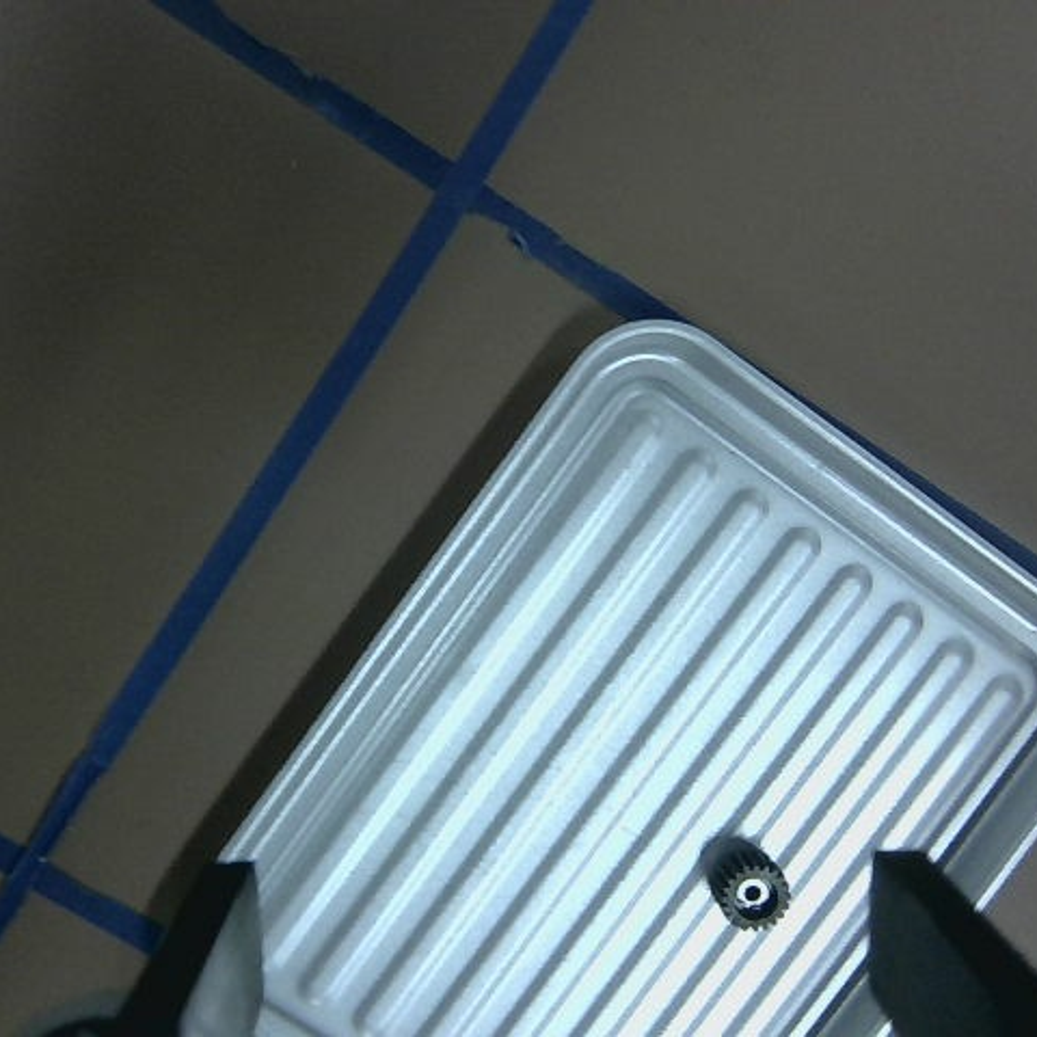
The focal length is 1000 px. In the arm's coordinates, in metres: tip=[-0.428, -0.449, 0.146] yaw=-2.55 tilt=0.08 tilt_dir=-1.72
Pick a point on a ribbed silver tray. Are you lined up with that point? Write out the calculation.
Ribbed silver tray: pixel (692, 627)
Spot straight below the gripper: (502, 699)
Gap right in the image ≈ 0.057 m
Gap up in the image ≈ 0.021 m
Image right, in the arm's axes = (cos(yaw), sin(yaw)) = (cos(-2.55), sin(-2.55)) = (-0.830, -0.558)
Image up, in the arm's axes = (-sin(yaw), cos(yaw)) = (0.558, -0.830)
Move = gap right × image right + gap up × image up = 0.057 × (-0.830, -0.558) + 0.021 × (0.558, -0.830) = (-0.036, -0.049) m
New position = tip + move = (-0.428, -0.449) + (-0.036, -0.049) = (-0.464, -0.498) m
Distance to move = √((-0.036)² + (-0.049)²) = 0.061 m
Lined up (within 0.02 m)? 0.061 ≥ 0.02, so no
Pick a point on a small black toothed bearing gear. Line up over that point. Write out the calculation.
Small black toothed bearing gear: pixel (750, 891)
Spot straight below the gripper: (502, 699)
Gap right in the image ≈ 0.074 m
Gap up in the image ≈ -0.060 m
Image right, in the arm's axes = (cos(yaw), sin(yaw)) = (cos(-2.55), sin(-2.55)) = (-0.830, -0.558)
Image up, in the arm's axes = (-sin(yaw), cos(yaw)) = (0.558, -0.830)
Move = gap right × image right + gap up × image up = 0.074 × (-0.830, -0.558) + (-0.060) × (0.558, -0.830) = (-0.095, 0.009) m
New position = tip + move = (-0.428, -0.449) + (-0.095, 0.009) = (-0.523, -0.440) m
Distance to move = √((-0.095)² + 0.009²) = 0.095 m
Lined up already (within 0.02 m)? 0.095 ≥ 0.02, so no
